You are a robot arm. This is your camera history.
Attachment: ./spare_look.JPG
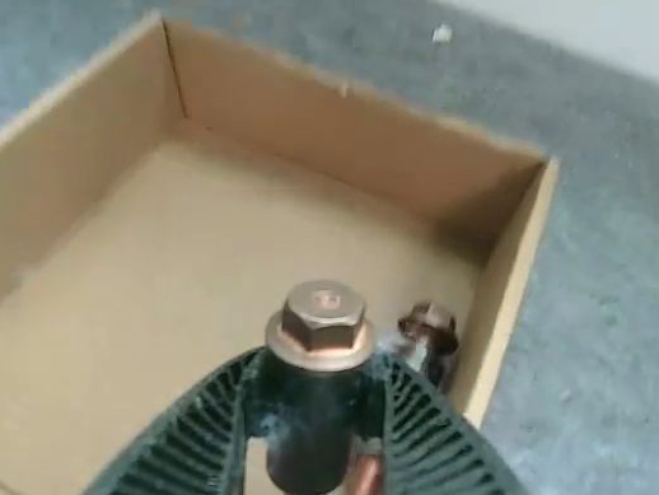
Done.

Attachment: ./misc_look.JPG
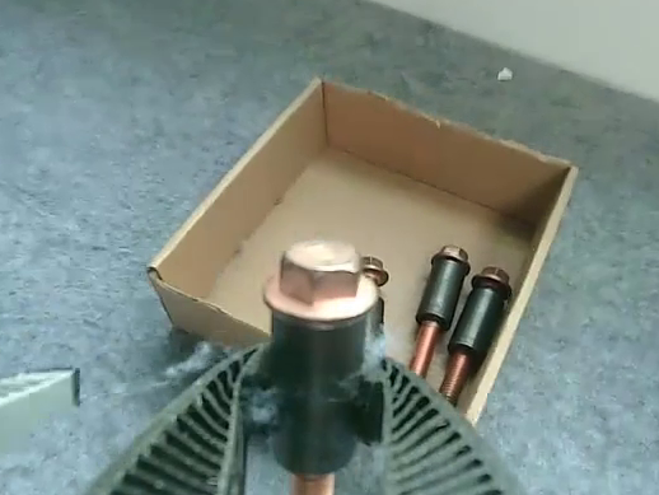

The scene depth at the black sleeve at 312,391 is 0.107 meters.
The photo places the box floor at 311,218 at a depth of 0.328 meters.
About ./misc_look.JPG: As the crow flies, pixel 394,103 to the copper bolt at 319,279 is 0.232 meters.
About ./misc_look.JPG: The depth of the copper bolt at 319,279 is 0.101 meters.
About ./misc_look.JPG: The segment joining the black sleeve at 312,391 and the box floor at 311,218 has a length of 0.225 meters.
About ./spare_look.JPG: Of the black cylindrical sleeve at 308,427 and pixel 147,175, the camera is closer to the black cylindrical sleeve at 308,427.
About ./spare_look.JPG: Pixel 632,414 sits 0.185 meters from the camera.
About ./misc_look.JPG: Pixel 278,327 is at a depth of 0.107 meters.
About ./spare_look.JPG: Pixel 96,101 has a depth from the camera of 0.194 meters.
